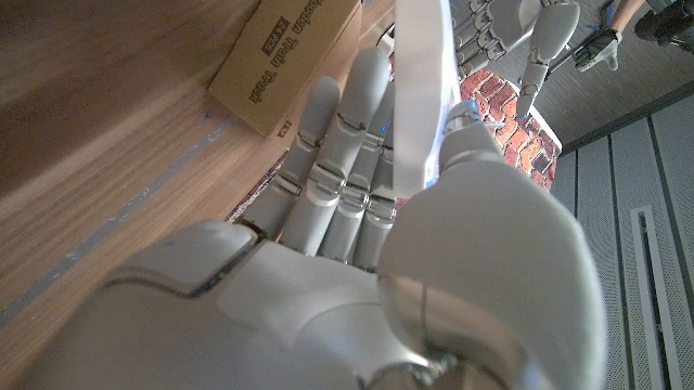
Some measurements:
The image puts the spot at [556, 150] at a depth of 38.9 inches.
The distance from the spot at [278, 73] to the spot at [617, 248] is 65.7 inches.
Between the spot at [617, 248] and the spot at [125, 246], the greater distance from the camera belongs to the spot at [617, 248].
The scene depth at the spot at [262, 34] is 8.0 inches.
